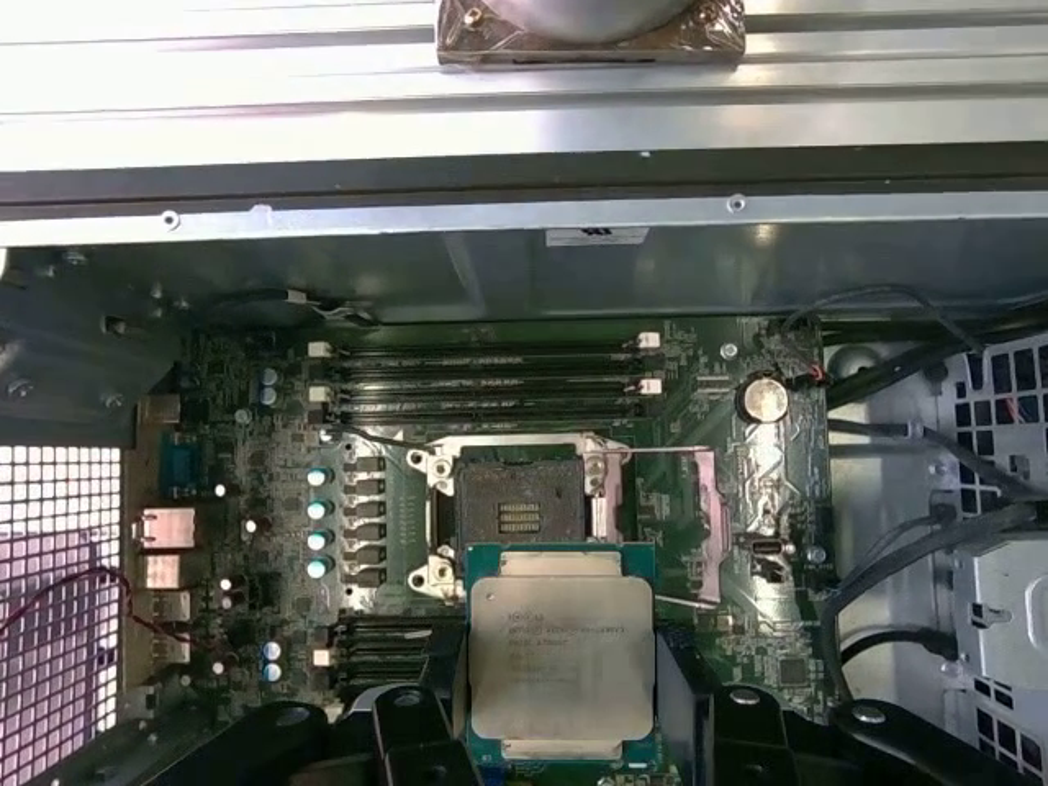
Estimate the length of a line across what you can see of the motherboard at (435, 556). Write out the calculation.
Physical size ~ 30.0 cm
Endpoints: (146, 562), (832, 548)
Apparent size = sqrt((832 - 146)**2 + (562 - 548)**2) = 686 px
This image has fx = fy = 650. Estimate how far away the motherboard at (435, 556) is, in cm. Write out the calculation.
Distance = focal length * physical size / apparent size = 650 * 30.0 / 686 = 28.4 cm
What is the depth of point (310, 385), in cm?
29.1
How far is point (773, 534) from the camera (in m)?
0.295
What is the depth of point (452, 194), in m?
0.157
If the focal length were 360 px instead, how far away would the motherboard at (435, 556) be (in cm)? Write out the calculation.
Distance = focal length * physical size / apparent size = 360 * 30.0 / 686 = 15.7 cm
